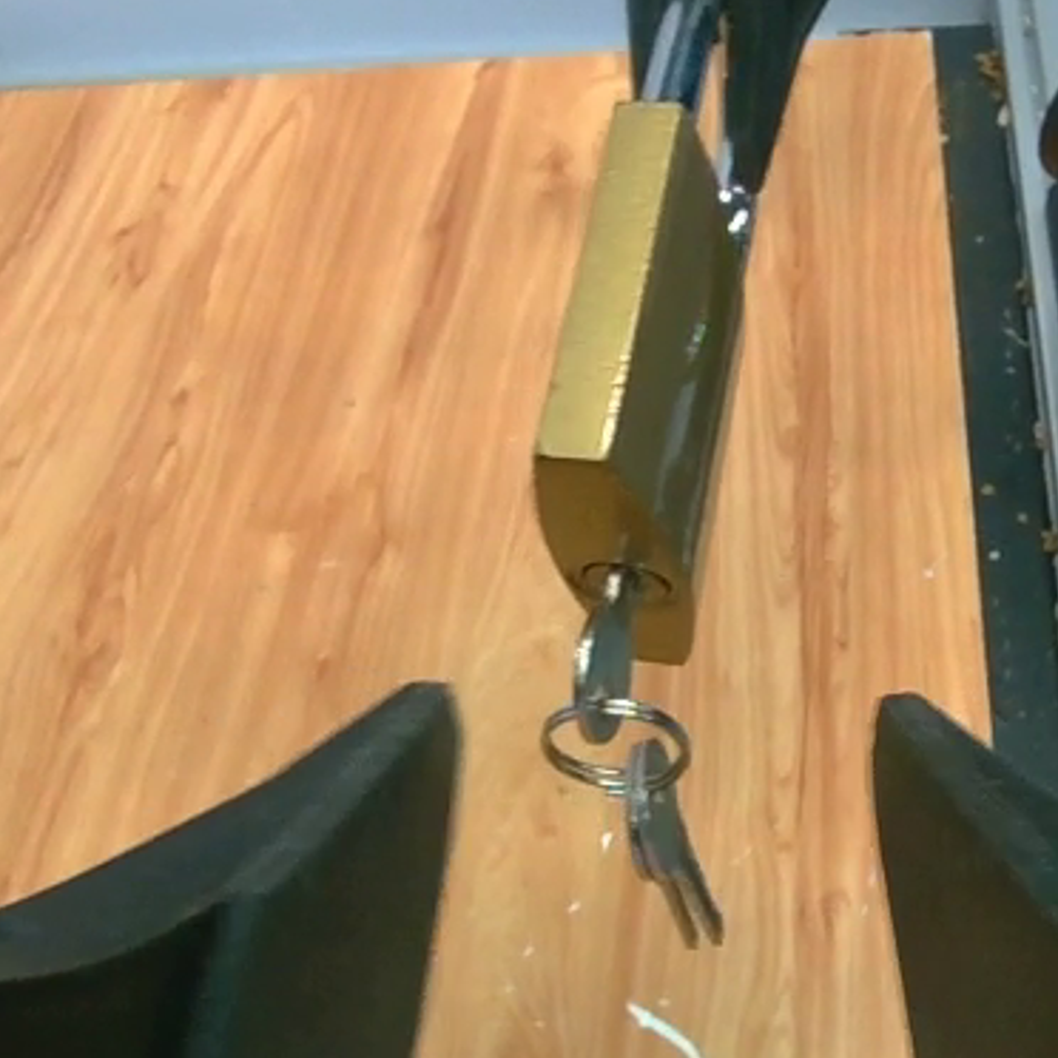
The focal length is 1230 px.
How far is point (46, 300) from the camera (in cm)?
64.4
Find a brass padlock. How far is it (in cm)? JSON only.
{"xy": [635, 413], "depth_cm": 14.0}
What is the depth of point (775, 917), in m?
0.416
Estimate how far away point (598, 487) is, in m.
0.138
